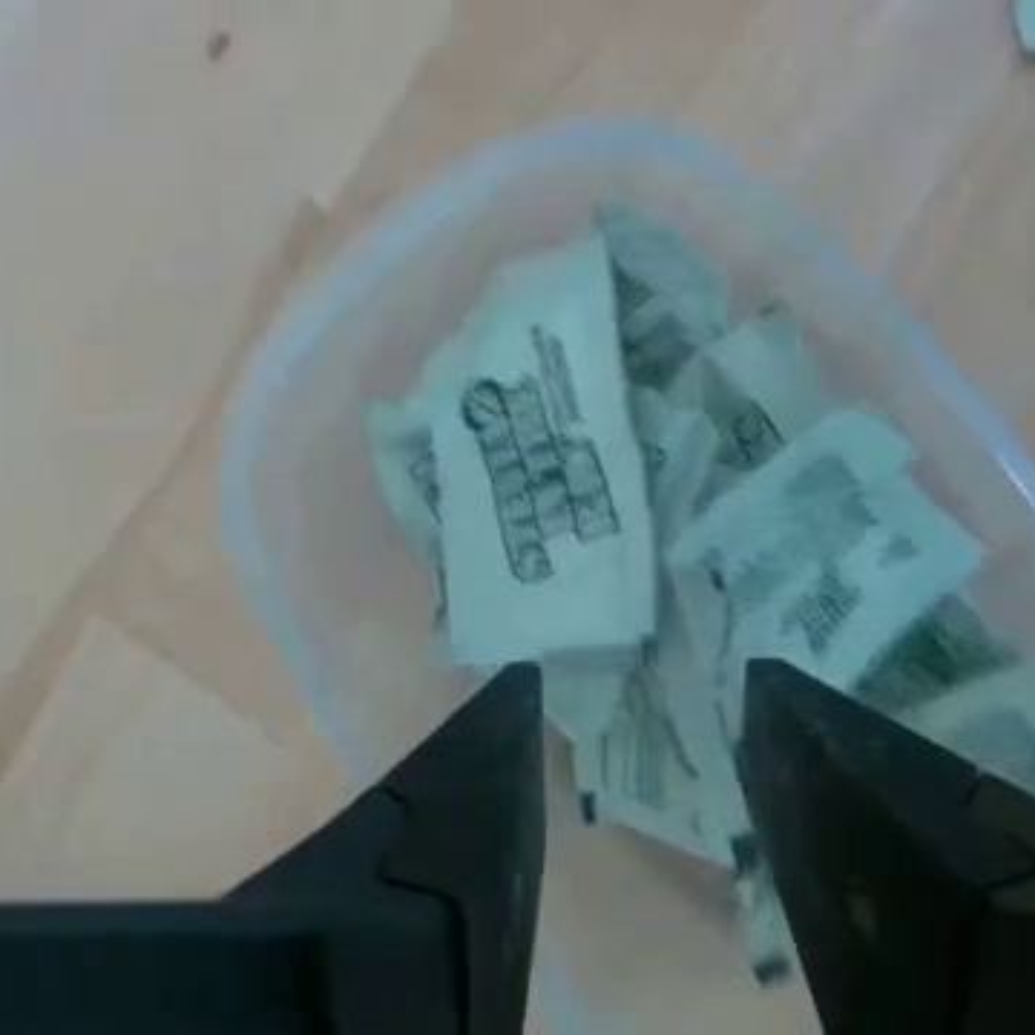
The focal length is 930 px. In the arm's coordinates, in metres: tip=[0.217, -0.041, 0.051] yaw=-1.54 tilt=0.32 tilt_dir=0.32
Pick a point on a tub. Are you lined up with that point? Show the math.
Tub: pixel (300, 432)
Going straight down, the gripper lands at: (638, 648)
Offset right in the picture ~ -0.066 m
Offset up in the picture ~ 0.034 m
Picture right, in the arm's axes = (cos(yaw), sin(yaw)) = (cos(-1.54), sin(-1.54)) = (0.031, -1.000)
Picture up, in the arm's axes = (-sin(yaw), cos(yaw)) = (1.000, 0.031)
Move = offset right * picture right + offset up * picture up = -0.066 * (0.031, -1.000) + 0.034 * (1.000, 0.031) = (0.032, 0.067) m
Goal = tip + move = (0.217, -0.041) + (0.032, 0.067) = (0.249, 0.026) m
Distance to move = sqrt(0.032**2 + 0.067**2) = 0.074 m
Lined up (within 0.02 m)? 0.074 >= 0.02, so no
